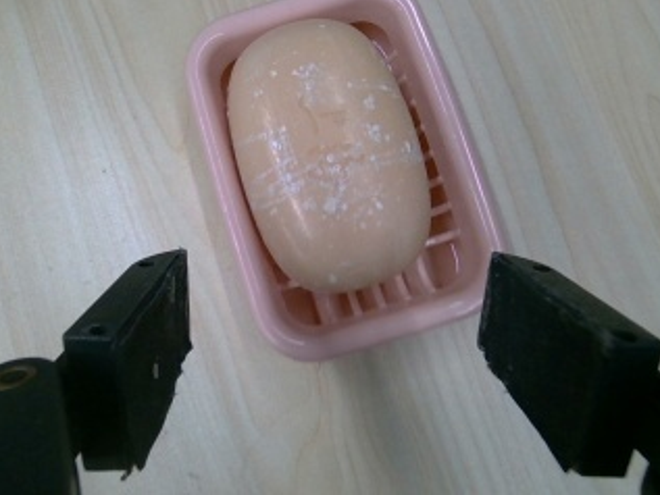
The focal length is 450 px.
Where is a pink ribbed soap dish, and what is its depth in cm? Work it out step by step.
Pixel: (467, 204)
Edges: (219, 205), (467, 129)
Size in the image = √((467 - 219)² + (205 - 129)²) = 259 px
Physical size ≈ 8.6 cm
Distance = focal length · physical size / size in the image = 450 · 8.6 / 259 = 14.9 cm
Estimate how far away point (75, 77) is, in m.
0.195
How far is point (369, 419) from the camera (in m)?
0.171
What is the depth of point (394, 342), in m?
0.174
